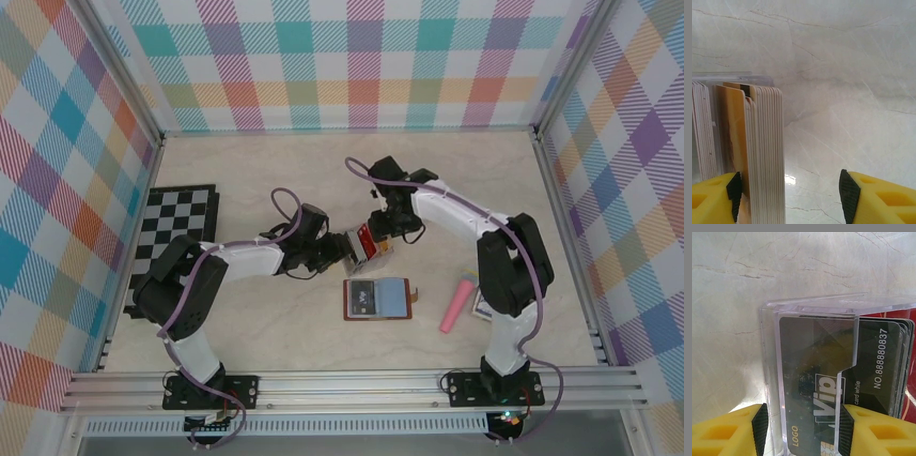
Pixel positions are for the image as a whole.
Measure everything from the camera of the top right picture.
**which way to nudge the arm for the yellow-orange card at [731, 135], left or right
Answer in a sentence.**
Compared with the jaws, the yellow-orange card at [731, 135] is off to the left.

